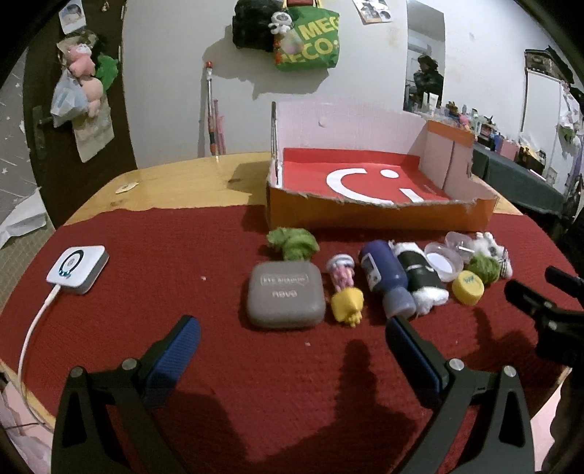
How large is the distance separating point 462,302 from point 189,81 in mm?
1456

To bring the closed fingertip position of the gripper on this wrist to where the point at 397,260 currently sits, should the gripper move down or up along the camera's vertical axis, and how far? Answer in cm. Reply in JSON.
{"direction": "up", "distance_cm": 3.0}

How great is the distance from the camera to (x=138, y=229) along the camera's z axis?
0.721 ft

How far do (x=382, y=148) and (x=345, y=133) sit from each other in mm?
74

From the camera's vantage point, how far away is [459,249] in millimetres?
178

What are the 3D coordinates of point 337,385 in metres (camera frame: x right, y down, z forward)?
(0.024, 0.072, 0.105)

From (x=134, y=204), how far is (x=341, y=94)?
3.993ft

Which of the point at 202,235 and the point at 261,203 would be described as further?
the point at 261,203

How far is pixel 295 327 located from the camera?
0.441ft

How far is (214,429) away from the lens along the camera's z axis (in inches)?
3.31

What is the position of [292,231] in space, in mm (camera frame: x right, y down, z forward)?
(0, -17, 171)

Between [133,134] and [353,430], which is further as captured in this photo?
[133,134]

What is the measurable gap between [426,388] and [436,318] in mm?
89

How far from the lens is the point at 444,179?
0.29 metres

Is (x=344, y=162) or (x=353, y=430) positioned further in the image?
(x=344, y=162)

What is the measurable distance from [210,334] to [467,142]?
37.8 cm

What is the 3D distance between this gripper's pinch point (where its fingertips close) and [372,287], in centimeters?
5.6

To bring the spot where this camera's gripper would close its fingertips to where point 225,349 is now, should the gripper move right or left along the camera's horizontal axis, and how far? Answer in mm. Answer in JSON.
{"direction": "left", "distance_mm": 40}

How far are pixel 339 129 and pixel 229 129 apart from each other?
1.05 meters

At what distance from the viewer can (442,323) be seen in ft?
0.42

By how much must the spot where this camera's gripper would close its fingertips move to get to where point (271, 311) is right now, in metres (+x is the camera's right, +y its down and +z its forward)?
(-0.012, -0.002, -0.005)

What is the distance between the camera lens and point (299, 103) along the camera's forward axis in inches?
11.66

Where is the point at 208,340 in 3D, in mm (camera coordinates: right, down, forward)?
(-53, 55, 127)

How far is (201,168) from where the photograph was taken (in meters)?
0.38

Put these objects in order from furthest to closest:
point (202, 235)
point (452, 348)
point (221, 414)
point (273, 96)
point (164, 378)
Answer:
point (273, 96), point (202, 235), point (452, 348), point (221, 414), point (164, 378)

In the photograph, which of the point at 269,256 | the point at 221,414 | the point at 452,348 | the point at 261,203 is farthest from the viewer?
the point at 261,203

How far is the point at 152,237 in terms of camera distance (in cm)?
20.9
